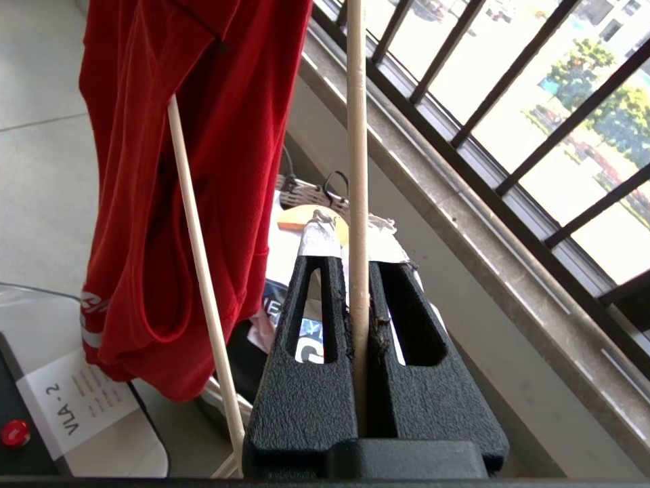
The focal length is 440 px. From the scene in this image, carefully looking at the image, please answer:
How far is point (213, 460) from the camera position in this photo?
724 mm

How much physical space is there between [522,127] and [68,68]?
3.599ft

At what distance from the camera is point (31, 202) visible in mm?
867

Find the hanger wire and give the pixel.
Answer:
(358,135)

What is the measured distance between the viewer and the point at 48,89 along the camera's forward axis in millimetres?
1049

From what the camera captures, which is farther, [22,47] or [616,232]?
[22,47]

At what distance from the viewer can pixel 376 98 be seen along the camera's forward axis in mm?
953

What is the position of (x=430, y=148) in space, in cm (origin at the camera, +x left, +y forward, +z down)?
(-21.8, 89.8, -19.5)

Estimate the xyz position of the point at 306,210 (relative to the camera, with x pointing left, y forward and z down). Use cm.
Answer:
(2.7, 65.7, -4.9)

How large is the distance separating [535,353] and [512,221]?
0.24 metres

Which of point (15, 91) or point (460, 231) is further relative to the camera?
point (15, 91)

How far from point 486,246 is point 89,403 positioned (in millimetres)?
691

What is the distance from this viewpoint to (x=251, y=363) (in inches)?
20.46

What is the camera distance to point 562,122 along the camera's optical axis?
0.73m

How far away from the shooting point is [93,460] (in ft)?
1.53

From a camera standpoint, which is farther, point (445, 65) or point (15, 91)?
point (15, 91)

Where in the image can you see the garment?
(172, 204)

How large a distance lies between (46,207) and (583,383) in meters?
1.06

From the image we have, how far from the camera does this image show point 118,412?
0.50 metres
